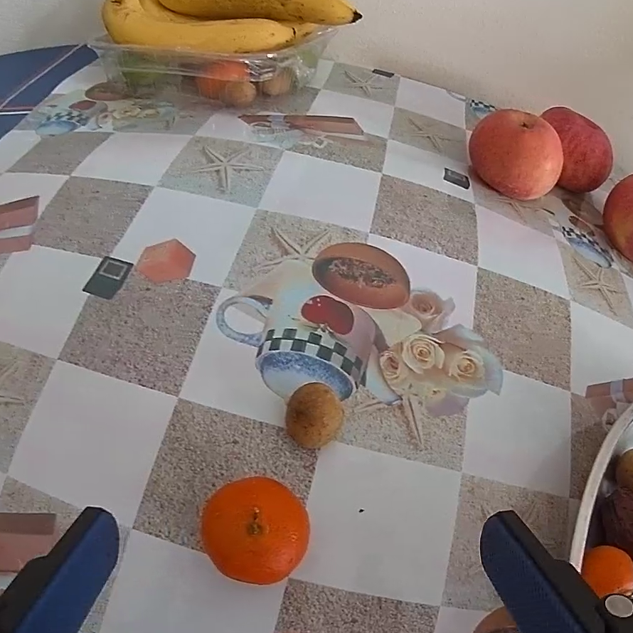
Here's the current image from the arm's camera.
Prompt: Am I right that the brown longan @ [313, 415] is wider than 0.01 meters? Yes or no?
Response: yes

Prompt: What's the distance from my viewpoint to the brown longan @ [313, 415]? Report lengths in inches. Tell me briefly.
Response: From where the picture was taken, the brown longan @ [313, 415] is about 6.8 inches away.

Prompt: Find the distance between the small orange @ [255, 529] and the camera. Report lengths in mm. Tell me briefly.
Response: The small orange @ [255, 529] has a depth from the camera of 140 millimeters.

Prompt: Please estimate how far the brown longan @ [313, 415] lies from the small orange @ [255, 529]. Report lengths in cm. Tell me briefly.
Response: The brown longan @ [313, 415] and the small orange @ [255, 529] are 5.2 centimeters apart.

